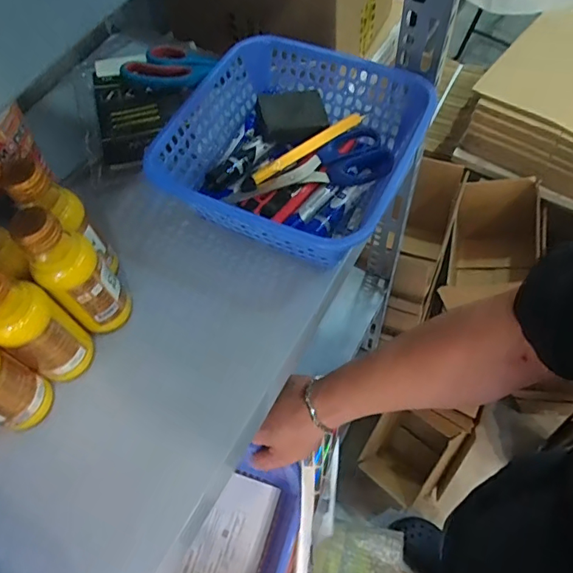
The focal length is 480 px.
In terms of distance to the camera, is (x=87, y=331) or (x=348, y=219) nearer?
(x=87, y=331)

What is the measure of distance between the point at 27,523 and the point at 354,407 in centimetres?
27.9

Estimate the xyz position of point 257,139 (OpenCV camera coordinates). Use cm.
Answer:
(-2.6, -13.4, 44.2)

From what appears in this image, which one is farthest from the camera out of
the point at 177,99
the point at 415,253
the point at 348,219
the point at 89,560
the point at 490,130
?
the point at 415,253

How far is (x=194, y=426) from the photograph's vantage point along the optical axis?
14.73 inches

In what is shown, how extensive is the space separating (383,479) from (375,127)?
0.984 metres

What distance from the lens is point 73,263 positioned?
32.4cm

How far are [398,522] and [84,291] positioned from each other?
1154mm

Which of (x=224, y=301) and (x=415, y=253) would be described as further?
(x=415, y=253)

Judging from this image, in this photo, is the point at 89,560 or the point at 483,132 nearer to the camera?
the point at 89,560

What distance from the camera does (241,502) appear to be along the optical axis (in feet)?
1.919

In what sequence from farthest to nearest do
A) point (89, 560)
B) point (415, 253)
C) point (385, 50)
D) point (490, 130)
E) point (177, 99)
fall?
point (415, 253), point (490, 130), point (385, 50), point (177, 99), point (89, 560)

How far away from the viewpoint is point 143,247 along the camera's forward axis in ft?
1.409

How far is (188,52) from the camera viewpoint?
53.7 cm

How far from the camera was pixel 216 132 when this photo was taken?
0.447 meters

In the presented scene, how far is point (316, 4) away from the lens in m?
0.513

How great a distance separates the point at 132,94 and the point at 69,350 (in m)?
0.291

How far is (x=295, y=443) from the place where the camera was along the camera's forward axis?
19.19 inches

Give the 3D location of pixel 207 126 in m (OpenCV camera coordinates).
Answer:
(-0.071, -0.144, 0.436)

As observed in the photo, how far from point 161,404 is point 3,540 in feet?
0.435

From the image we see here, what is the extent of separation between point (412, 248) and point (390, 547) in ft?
1.921

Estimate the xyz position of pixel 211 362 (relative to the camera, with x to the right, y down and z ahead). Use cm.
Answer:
(-6.0, 6.1, 38.6)

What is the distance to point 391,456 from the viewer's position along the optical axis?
119.6 cm
